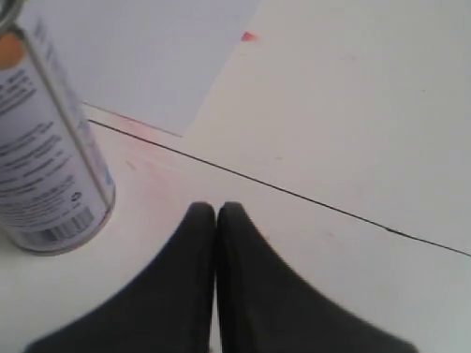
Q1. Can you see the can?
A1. yes

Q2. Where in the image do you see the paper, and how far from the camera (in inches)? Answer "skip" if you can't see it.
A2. [144, 19], 14 in

